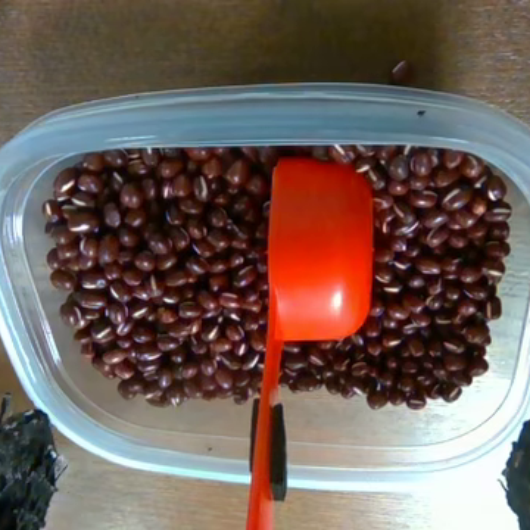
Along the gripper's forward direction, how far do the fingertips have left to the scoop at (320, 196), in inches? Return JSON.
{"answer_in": 2.2}

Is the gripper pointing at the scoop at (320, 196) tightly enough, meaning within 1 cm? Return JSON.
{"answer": false}

